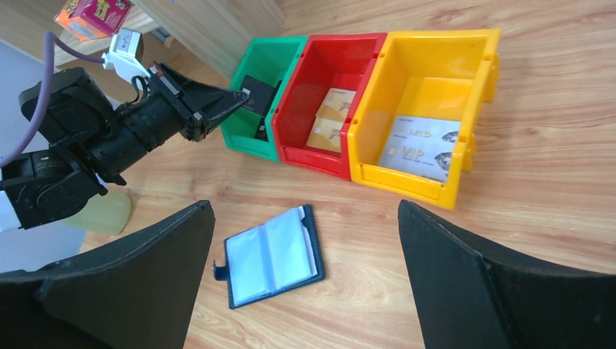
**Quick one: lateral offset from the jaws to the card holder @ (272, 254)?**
left by 3.8 cm

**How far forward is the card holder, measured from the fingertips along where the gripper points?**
10.6 cm

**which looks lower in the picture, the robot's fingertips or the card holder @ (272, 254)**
the card holder @ (272, 254)

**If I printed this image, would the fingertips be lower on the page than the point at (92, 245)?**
no

